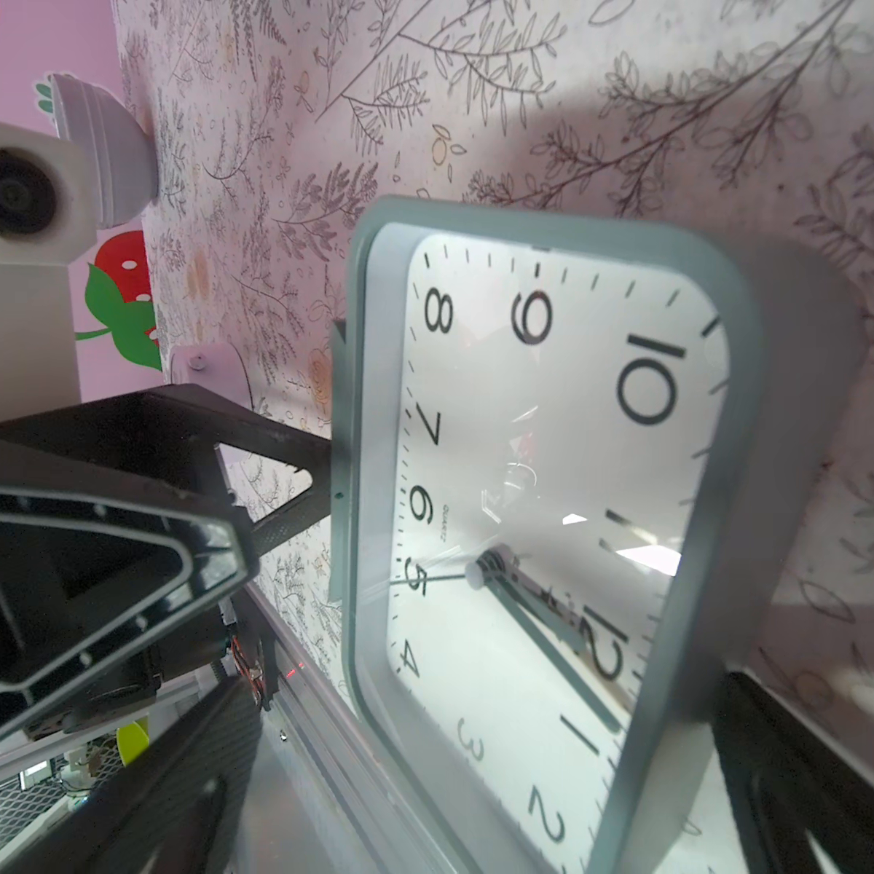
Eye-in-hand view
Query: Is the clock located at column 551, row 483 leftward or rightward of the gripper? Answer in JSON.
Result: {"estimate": "right"}
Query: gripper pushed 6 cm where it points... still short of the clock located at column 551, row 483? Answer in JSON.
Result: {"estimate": false}
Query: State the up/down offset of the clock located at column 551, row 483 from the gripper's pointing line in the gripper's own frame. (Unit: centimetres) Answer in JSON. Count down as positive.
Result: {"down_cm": -2.8}
